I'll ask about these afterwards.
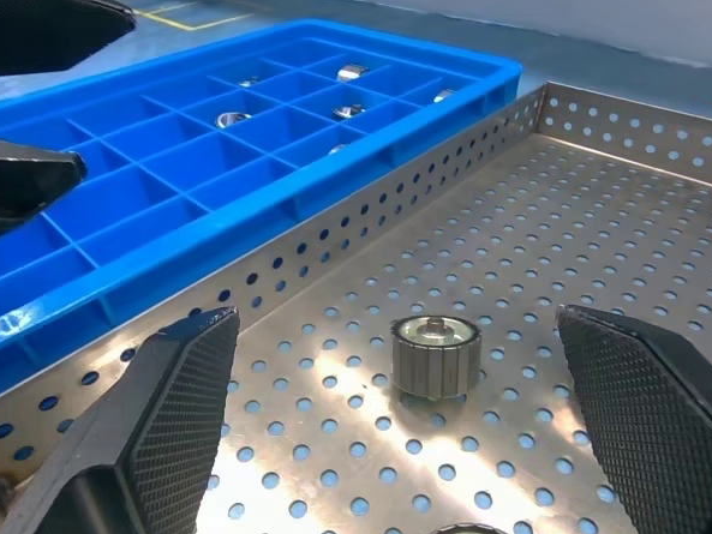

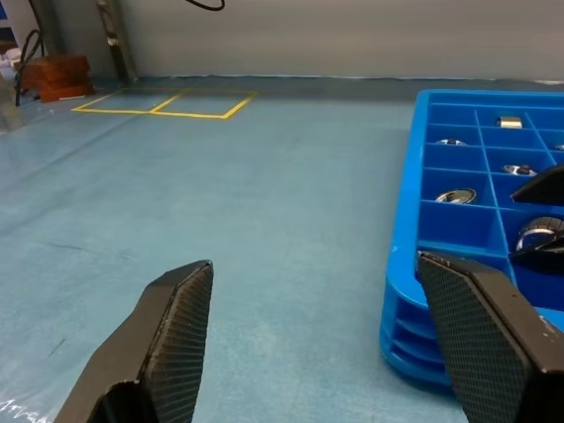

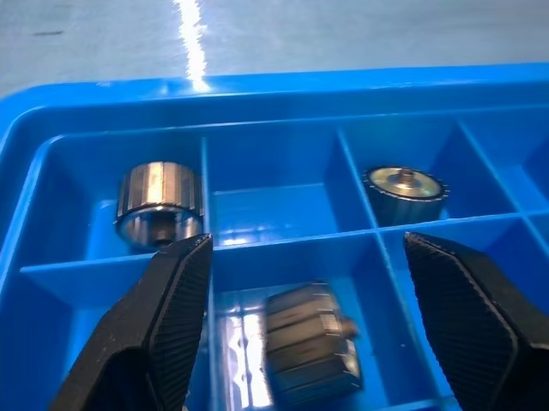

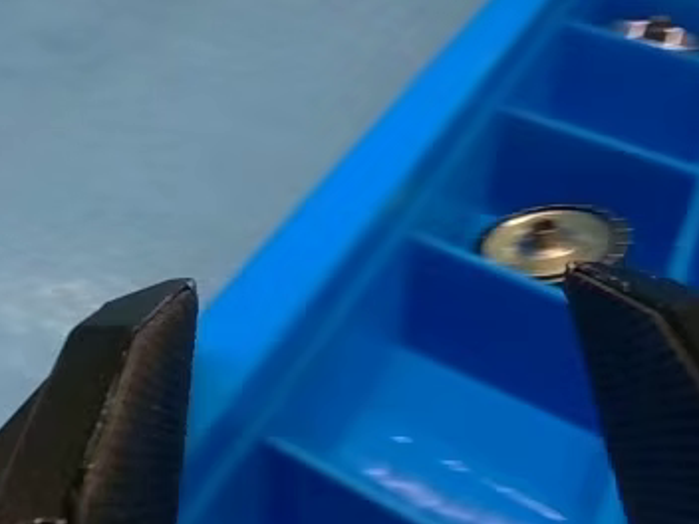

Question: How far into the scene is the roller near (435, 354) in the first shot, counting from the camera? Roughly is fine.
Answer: About 0.19 m from the camera.

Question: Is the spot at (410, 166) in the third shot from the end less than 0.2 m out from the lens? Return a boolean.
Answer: False

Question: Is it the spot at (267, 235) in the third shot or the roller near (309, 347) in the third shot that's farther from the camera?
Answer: Looks like the spot at (267, 235) in the third shot.

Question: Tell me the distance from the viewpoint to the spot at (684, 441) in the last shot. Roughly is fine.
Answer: The camera is 0.08 m from the spot at (684, 441) in the last shot.

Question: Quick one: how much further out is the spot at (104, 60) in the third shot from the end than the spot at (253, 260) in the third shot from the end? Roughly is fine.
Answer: The spot at (104, 60) in the third shot from the end sits 0.55 m further back.

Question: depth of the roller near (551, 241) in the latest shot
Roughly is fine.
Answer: 0.17 m from the camera.

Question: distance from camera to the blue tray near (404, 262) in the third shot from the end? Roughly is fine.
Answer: Close to 0.20 m.

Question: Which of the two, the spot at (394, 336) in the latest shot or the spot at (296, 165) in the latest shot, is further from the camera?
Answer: The spot at (296, 165) in the latest shot is deeper.

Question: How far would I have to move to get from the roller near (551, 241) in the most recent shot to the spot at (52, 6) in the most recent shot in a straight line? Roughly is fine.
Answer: The distance is about 0.22 m.

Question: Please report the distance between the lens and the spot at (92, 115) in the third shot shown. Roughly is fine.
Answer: Its depth is about 0.12 m.

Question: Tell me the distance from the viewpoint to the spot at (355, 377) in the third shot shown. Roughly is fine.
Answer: Depth: 0.10 m.

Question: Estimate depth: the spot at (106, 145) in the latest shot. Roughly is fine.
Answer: Depth: 0.23 m.

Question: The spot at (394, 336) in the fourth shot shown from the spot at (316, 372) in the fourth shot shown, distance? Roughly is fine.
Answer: It's about 0.04 m.

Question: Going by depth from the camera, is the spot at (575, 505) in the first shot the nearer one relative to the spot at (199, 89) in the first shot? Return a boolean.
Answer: True

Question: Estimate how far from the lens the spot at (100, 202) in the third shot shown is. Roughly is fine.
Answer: Somewhere near 0.15 m.

